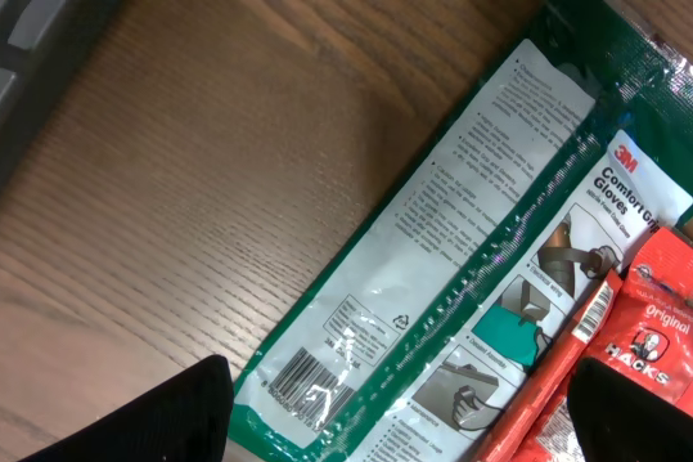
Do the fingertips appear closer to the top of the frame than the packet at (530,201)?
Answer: no
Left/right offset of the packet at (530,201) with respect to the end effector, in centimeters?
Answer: right 6.8 centimetres
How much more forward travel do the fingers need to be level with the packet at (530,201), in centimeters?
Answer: 12.8 centimetres
